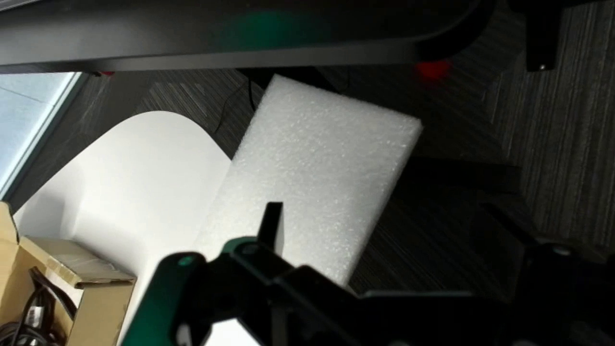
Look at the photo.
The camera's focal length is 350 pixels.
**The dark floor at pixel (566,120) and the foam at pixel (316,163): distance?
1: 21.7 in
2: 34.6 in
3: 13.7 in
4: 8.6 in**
2: 34.6 in

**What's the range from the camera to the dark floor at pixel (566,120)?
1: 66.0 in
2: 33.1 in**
2: 33.1 in

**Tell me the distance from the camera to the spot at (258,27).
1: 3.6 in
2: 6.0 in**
2: 6.0 in

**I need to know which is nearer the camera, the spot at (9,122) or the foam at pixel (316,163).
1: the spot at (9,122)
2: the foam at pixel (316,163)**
2: the foam at pixel (316,163)

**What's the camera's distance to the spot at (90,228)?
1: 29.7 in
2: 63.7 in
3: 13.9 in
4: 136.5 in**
3: 13.9 in

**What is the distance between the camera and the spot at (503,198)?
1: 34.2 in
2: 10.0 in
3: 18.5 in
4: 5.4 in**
1: 34.2 in

